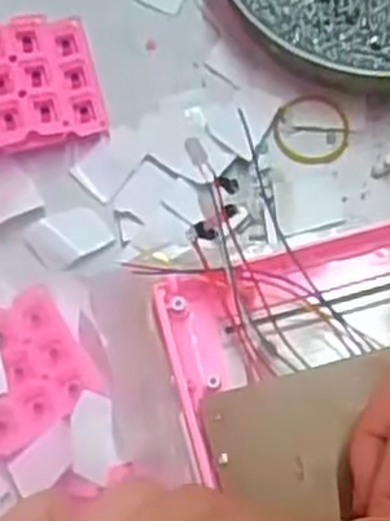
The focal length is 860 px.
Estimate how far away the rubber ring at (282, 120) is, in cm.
34.1
